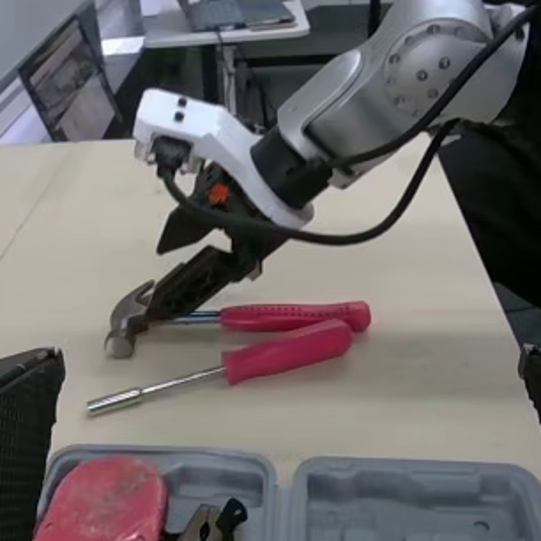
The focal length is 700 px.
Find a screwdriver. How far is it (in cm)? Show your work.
Pixel: (326, 340)
Opposite edges: (86, 408), (352, 333)
Size in the image = √((352 − 86)² + (408 − 333)²) = 276 px
True size ≈ 17.3 cm
Distance = focal length × true size ÷ size in the image = 700 × 17.3 ÷ 276 = 43.9 cm
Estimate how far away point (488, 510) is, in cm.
33.6
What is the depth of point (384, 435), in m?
0.396
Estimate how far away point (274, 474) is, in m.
0.352
